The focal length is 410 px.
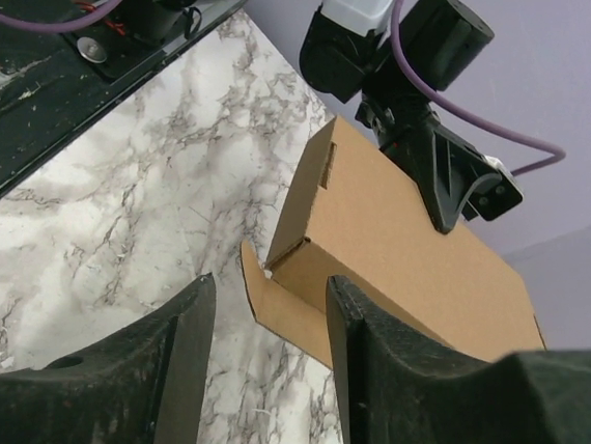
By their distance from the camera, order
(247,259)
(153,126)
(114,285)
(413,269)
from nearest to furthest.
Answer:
(247,259), (413,269), (114,285), (153,126)

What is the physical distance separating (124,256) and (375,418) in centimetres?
33.8

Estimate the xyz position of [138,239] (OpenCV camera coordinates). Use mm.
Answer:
(-149, 16, 384)

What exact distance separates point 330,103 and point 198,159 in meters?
0.376

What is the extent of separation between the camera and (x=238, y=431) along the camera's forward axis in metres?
0.378

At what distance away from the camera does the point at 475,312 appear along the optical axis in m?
0.236

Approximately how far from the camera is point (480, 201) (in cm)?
39.5

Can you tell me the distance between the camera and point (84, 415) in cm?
5.2

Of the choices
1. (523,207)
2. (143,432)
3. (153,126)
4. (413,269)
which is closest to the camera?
(143,432)

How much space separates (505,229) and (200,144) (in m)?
0.692

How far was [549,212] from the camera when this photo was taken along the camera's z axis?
0.824 metres

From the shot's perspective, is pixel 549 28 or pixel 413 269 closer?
pixel 413 269

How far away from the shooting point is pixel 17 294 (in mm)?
296

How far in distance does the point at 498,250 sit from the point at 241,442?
757mm

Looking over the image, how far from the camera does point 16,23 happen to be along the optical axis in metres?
0.337

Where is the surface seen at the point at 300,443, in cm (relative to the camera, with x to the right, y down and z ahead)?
(0.5, 23.3, 42.1)

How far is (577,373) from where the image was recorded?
3.3 cm

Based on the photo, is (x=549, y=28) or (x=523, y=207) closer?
(x=549, y=28)

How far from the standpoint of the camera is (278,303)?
0.180m

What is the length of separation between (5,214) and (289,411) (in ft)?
1.063

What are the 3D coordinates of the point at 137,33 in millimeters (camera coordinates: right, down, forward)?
(-180, -214, 464)

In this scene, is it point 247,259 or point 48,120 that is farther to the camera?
point 48,120

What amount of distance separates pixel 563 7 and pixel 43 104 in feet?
2.290
